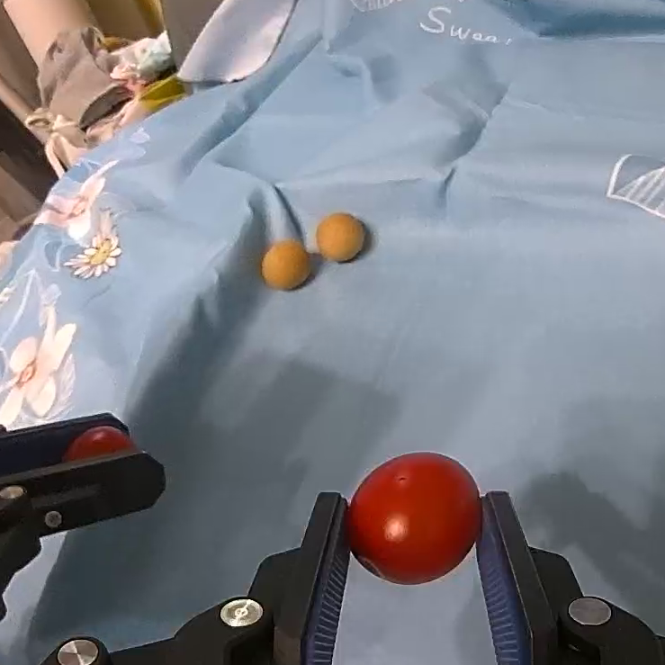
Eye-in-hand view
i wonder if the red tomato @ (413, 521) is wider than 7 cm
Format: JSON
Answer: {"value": false}
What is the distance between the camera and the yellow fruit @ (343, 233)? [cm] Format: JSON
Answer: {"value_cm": 28.6}
